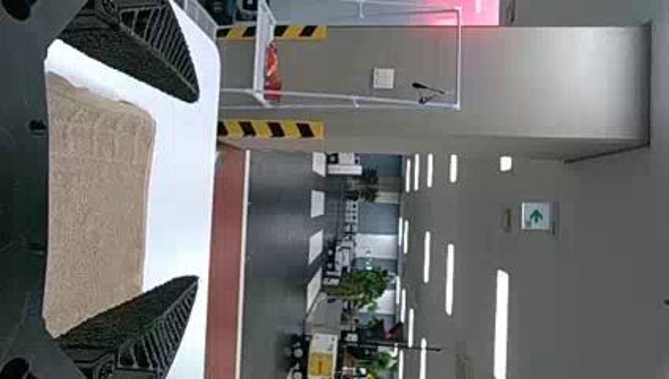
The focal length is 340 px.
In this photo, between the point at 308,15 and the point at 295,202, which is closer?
the point at 308,15

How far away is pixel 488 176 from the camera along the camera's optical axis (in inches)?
178.94

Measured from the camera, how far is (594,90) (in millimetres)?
1971

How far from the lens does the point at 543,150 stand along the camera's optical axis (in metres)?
2.354

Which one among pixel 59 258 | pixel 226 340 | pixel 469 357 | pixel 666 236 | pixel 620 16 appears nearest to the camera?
pixel 59 258

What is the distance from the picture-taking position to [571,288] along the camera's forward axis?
261.3 centimetres

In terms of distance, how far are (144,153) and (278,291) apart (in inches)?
171.14

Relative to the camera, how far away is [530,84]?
2.011 metres

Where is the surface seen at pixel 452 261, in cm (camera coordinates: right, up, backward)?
(212.6, -132.8, -617.9)

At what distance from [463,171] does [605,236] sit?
3.618 metres

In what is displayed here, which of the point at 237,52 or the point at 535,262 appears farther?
the point at 535,262

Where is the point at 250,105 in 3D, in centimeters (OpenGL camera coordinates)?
(-53.2, 52.2, -214.9)

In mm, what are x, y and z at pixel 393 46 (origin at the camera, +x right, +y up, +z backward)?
(367, 879, -2119)

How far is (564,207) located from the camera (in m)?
2.763

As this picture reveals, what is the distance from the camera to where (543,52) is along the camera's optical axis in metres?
2.016

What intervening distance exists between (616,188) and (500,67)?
1.111 metres

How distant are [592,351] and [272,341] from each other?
3.271 metres

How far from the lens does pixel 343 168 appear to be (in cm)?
939.7

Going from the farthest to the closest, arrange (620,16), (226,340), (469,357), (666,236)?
(469,357) > (226,340) > (620,16) > (666,236)

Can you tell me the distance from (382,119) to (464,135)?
0.498 meters

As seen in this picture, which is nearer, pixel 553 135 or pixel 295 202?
pixel 553 135

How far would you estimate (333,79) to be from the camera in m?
2.143

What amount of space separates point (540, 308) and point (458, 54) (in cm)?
246.7
